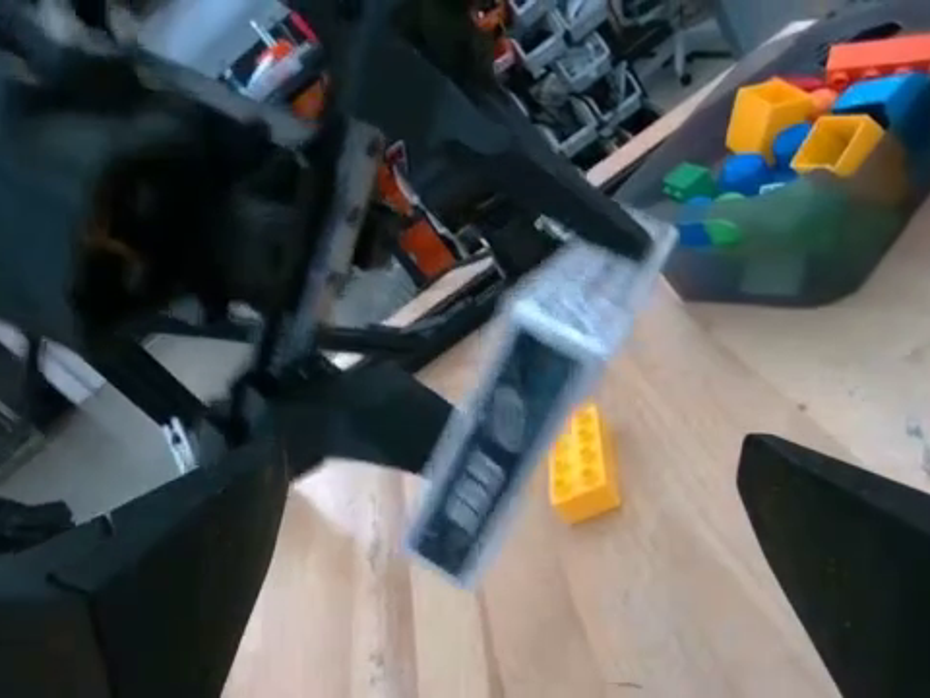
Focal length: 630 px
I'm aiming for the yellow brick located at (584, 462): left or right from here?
right
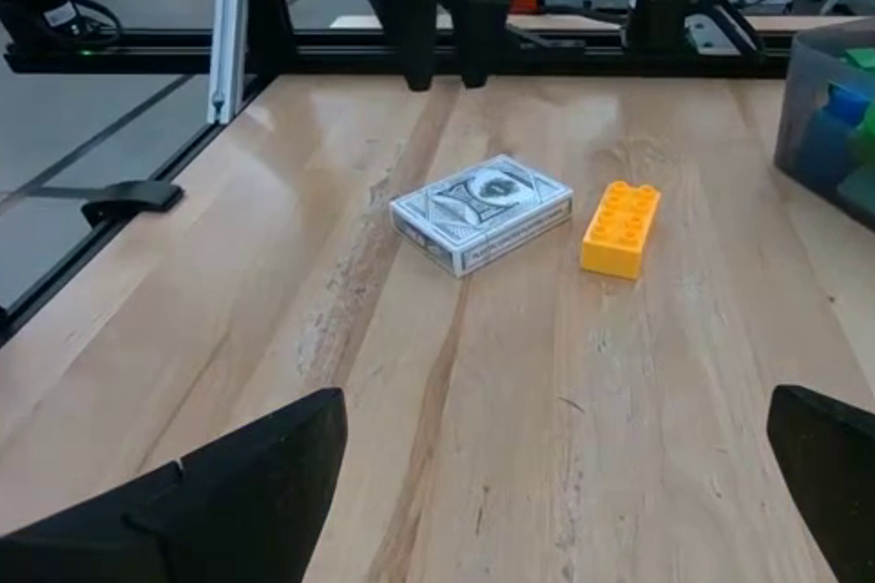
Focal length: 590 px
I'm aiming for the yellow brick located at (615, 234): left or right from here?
right
